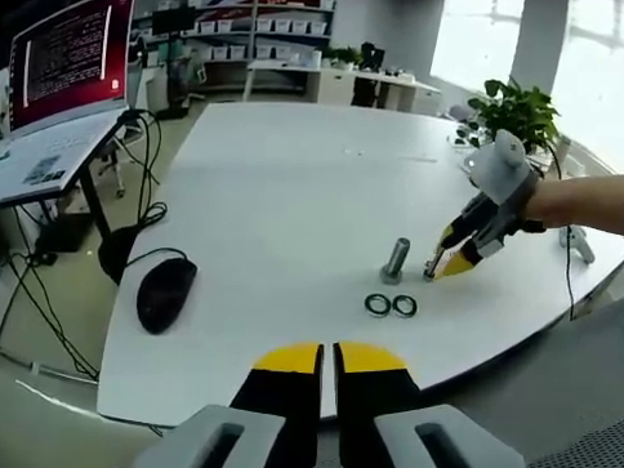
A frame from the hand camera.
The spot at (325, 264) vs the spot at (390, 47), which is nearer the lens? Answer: That would be the spot at (325, 264).
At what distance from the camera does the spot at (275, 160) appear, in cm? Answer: The depth is 63.8 centimeters.
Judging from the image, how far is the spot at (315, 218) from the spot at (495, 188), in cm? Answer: approx 29.8 centimeters
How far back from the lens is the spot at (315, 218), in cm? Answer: 47.3 centimeters or so.
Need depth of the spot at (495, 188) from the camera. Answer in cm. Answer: Looks like 25.0 centimeters.
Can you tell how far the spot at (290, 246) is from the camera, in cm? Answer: Depth: 41.4 centimeters.
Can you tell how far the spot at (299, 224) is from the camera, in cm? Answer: It's about 45.7 centimeters away.
